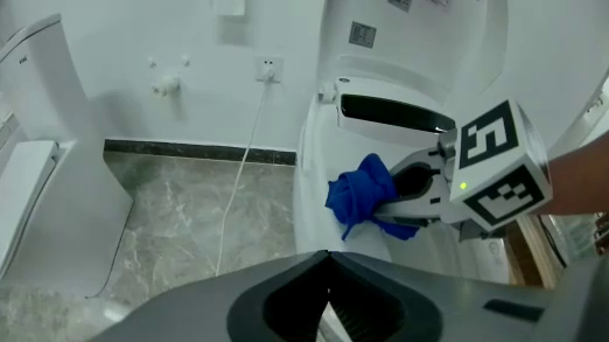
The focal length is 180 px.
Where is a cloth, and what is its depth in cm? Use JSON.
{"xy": [364, 197], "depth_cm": 20.3}
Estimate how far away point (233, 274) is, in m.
0.070
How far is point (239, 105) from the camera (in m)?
0.581
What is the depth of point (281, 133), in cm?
69.2
